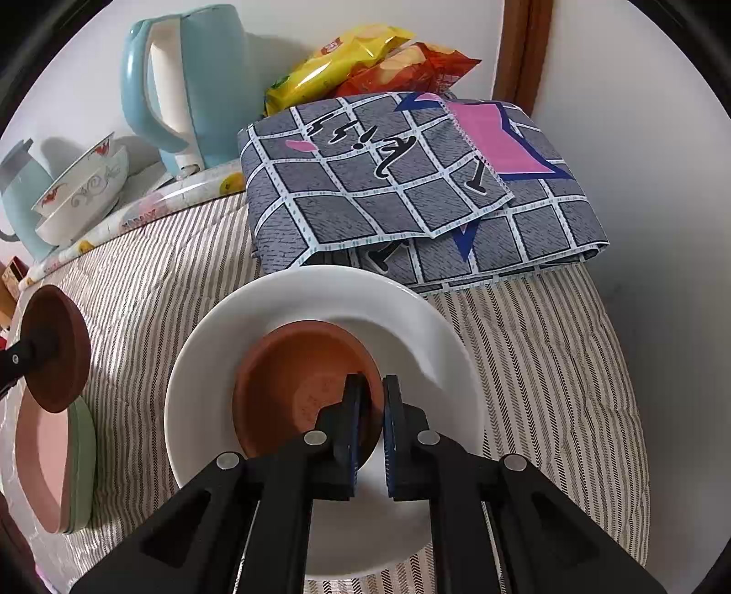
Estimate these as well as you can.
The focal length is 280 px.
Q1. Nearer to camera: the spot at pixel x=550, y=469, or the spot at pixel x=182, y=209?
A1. The spot at pixel x=550, y=469

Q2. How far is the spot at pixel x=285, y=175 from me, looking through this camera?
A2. ~150 mm

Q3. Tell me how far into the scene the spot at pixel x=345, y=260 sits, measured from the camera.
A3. ~168 mm

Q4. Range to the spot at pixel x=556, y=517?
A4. ~43 mm

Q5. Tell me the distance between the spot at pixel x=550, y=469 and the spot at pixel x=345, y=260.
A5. ~179 mm

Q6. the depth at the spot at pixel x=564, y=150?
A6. ~278 mm

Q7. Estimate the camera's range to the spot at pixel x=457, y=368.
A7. ~98 mm

